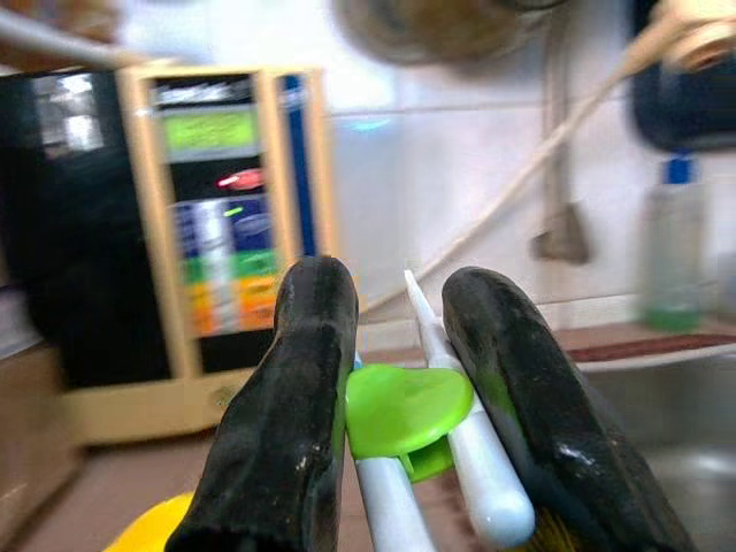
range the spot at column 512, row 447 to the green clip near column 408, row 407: 1.9 cm.
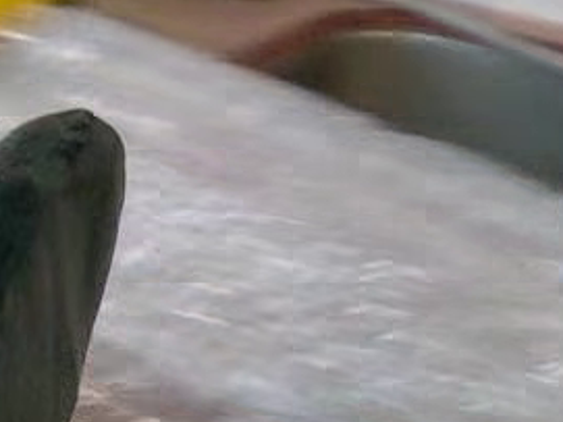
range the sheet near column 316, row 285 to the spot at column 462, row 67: 44.9 cm.
